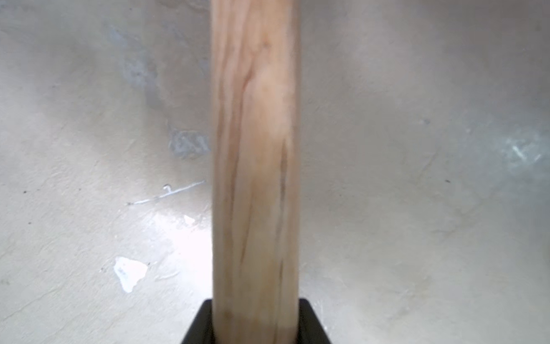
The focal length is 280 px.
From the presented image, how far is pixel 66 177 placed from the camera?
137 mm

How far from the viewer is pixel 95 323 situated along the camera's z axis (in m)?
0.149

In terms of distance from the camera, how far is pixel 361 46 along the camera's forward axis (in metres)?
0.124

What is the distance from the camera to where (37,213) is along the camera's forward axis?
14.0 centimetres

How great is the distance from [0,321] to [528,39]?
0.957 feet

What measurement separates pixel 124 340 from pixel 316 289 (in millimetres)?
106

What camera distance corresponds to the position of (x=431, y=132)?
0.130m

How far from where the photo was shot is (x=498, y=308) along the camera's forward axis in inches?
5.61

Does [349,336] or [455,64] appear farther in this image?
[349,336]

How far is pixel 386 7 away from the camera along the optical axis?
0.398 ft

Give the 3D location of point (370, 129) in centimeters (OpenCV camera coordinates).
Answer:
(4.2, -1.8, 13.0)

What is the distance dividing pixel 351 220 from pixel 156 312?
0.109 meters

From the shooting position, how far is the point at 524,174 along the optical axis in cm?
13.2

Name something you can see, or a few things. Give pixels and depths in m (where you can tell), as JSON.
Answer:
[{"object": "worktop", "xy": [424, 172], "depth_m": 0.133}, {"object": "small hoe", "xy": [253, 128]}]

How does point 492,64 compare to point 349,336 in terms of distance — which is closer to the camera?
point 492,64

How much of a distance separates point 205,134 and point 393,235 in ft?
0.326

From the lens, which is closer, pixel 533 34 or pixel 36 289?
pixel 533 34

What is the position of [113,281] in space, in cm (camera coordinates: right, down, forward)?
(-8.5, 5.3, 14.5)
